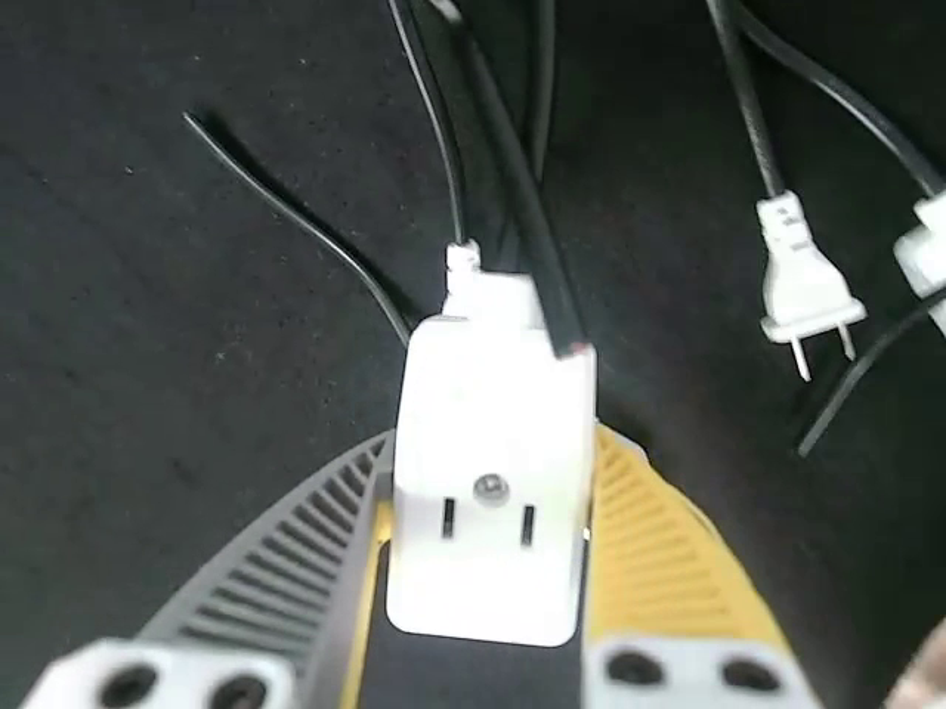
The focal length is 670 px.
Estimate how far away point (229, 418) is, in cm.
23.9
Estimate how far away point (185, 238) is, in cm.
22.4
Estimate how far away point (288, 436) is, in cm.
23.7
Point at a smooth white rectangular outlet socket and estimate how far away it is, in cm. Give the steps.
Position in the image: (494, 451)
Opposite edges: (394, 469), (589, 487)
Size in pixels = √((589 − 394)² + (487 − 469)²) = 196 px
Physical size ≈ 3.4 cm
Depth = focal length × physical size / size in pixels = 670 × 3.4 / 196 = 11.6 cm
